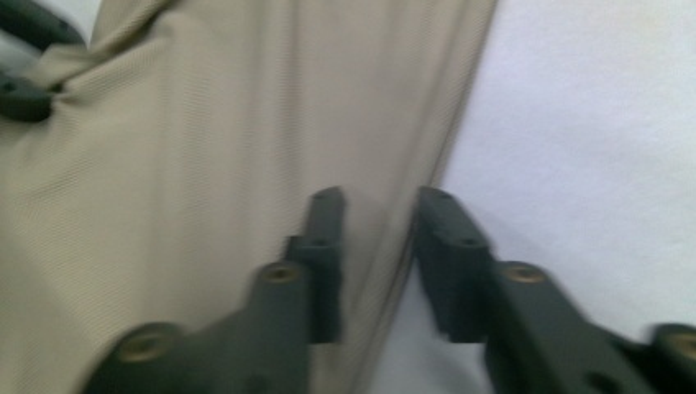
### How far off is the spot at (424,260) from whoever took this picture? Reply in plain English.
About 0.089 m from the camera.

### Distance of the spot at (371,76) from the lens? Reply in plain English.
The depth is 0.147 m.

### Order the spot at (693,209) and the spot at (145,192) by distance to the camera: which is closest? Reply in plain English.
It looks like the spot at (693,209) is nearer.

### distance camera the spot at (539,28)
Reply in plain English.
0.147 m, roughly.

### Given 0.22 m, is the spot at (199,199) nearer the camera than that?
Yes.

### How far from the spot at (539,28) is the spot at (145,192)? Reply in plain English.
Straight line: 0.173 m.

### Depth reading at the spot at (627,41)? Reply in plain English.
The camera is 0.140 m from the spot at (627,41).

